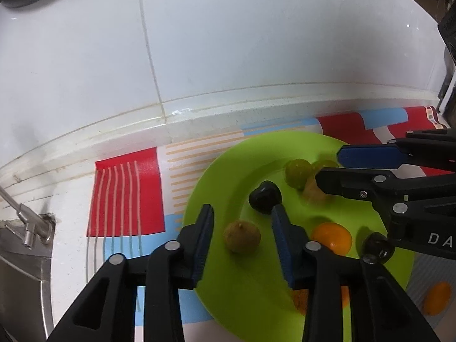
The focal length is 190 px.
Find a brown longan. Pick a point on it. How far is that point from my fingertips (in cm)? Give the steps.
Where the fingertips would meet: at (242, 210), depth ≈ 13.1 cm
Brown longan: at (241, 235), depth ≈ 12.9 cm
Forward = object depth − fingertip depth = 12.9 − 13.1 = -0.2 cm
Right of the fingertips ≈ 0.0 cm
Down from the fingertips ≈ 1.8 cm
Straight-line distance = √(forward² + right² + down²) = √((-0.2)² + 0.0² + 1.8²) = 1.8 cm
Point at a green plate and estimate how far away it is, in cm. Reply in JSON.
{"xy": [232, 173], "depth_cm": 18.2}
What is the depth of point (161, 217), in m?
0.17
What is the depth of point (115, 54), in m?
0.13
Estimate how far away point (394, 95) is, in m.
0.27
